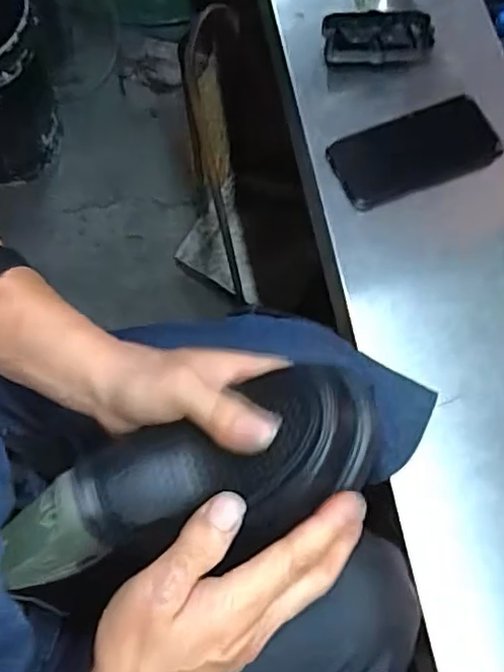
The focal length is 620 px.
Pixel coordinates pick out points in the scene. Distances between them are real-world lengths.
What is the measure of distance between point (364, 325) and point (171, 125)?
44.43 inches

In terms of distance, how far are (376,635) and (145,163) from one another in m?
1.323

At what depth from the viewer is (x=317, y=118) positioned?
65.3 cm

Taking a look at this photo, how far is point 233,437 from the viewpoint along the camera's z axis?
317 mm

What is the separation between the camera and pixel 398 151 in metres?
0.642

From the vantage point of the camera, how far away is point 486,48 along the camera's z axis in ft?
2.226

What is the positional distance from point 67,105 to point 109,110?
11.8 centimetres

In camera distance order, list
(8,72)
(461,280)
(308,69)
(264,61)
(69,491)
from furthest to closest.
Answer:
(264,61) → (8,72) → (308,69) → (461,280) → (69,491)

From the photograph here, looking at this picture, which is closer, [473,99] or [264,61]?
[473,99]

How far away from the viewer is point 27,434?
46.4cm

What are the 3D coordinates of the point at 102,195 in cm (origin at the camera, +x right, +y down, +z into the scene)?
(-37.2, -35.0, 154.2)

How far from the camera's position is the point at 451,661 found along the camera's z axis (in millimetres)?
481

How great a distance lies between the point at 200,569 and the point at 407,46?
1.960 feet

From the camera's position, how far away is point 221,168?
1.326m

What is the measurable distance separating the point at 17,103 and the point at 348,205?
3.701ft

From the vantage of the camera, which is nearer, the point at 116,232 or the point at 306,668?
the point at 306,668

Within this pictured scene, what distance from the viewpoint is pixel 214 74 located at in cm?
139.3

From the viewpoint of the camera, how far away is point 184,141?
150.0cm

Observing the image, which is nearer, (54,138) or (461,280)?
(461,280)

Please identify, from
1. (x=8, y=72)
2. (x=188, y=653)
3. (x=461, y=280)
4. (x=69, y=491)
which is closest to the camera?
(x=188, y=653)

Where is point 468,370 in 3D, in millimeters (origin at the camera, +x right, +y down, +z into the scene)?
(196, 32, 573)

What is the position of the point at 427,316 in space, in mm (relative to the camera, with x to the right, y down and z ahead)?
(164, -17, 591)

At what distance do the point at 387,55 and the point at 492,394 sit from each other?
0.366 meters
